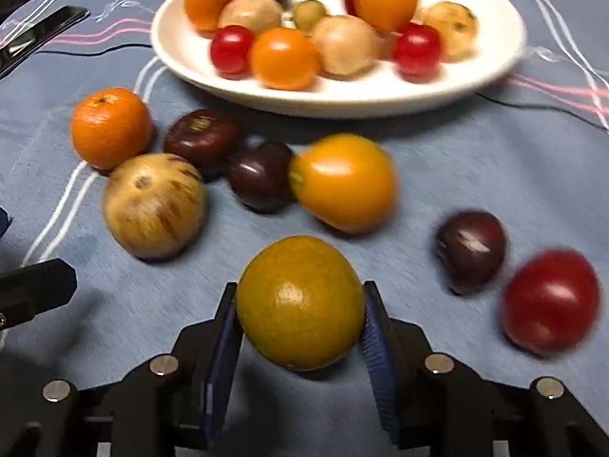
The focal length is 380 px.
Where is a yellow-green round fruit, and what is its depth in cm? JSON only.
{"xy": [300, 302], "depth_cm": 9.6}
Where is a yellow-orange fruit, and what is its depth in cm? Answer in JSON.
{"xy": [344, 182], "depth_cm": 13.2}
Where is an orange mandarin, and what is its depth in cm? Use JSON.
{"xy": [110, 127], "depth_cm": 16.7}
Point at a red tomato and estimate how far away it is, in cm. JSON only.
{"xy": [550, 301], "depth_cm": 9.8}
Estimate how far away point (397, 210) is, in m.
0.157
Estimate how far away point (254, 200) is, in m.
0.155
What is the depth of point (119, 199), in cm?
13.7
